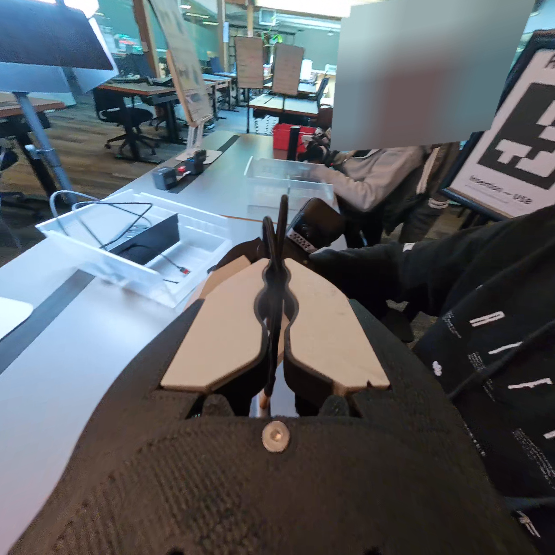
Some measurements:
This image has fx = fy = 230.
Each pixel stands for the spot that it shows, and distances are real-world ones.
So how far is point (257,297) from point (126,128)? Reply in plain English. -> They're about 12.1 feet apart.
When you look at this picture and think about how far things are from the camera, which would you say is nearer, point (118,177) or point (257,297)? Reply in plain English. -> Should be point (257,297).
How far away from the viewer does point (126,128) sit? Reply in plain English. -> Roughly 9.1 feet.
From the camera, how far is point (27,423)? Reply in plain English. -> Looks like 1.0 feet.
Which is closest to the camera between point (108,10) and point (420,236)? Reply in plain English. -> Point (420,236) sits closer.
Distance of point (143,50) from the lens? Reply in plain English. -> Around 13.3 feet.
